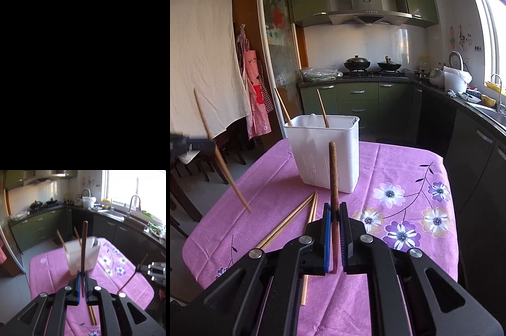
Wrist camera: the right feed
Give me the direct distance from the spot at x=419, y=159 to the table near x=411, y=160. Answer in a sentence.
The spot at x=419, y=159 and the table near x=411, y=160 are 0.029 m apart.
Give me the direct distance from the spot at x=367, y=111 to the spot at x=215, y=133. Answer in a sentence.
The direct distance between the spot at x=367, y=111 and the spot at x=215, y=133 works out to 1.541 m.
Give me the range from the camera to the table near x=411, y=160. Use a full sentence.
The distance from the camera to the table near x=411, y=160 comes out to 0.427 m.
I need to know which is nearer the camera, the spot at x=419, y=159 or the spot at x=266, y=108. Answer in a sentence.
Of the spot at x=419, y=159 and the spot at x=266, y=108, the one in front from the camera's view is the spot at x=419, y=159.
